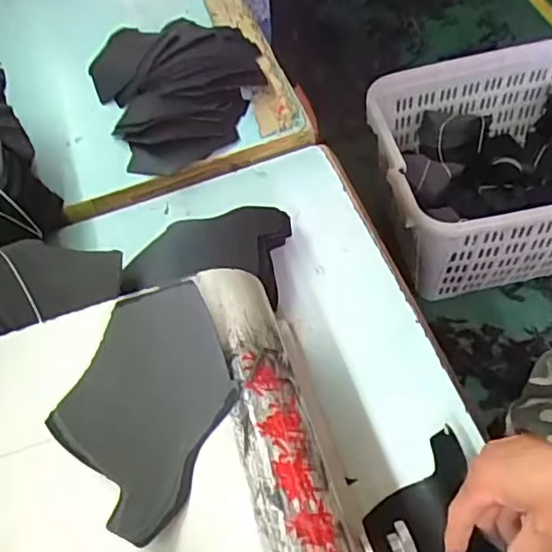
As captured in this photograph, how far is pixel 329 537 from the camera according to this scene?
32.6 centimetres

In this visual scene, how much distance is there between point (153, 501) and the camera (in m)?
0.333

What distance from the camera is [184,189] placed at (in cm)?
65.8

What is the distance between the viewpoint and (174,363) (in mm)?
375

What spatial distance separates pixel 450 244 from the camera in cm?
117.8

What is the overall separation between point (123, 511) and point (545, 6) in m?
2.383

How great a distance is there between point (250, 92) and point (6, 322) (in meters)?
0.409

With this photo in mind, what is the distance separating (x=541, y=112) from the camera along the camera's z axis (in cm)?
153.2

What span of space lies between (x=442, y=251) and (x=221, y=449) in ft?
3.151

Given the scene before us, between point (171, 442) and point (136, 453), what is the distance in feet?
0.069

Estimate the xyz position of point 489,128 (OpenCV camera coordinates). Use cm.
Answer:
(55.0, -38.0, 150.7)

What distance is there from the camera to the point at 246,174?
0.651m

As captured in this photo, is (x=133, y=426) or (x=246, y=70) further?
(x=246, y=70)

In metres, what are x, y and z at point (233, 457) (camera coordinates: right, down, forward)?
(-0.025, 0.108, 0.348)

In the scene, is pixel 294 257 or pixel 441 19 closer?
pixel 294 257

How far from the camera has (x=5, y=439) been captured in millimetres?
369

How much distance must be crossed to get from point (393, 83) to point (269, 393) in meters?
1.178

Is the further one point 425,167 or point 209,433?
point 425,167

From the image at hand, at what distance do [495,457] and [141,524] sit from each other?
225 mm

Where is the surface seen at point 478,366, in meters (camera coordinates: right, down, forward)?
(0.461, 0.205, 1.333)

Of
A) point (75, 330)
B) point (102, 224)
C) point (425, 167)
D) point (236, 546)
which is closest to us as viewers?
point (236, 546)

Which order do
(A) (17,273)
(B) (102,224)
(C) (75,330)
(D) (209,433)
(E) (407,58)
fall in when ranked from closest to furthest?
(D) (209,433) < (C) (75,330) < (A) (17,273) < (B) (102,224) < (E) (407,58)

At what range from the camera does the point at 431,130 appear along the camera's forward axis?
5.006 ft
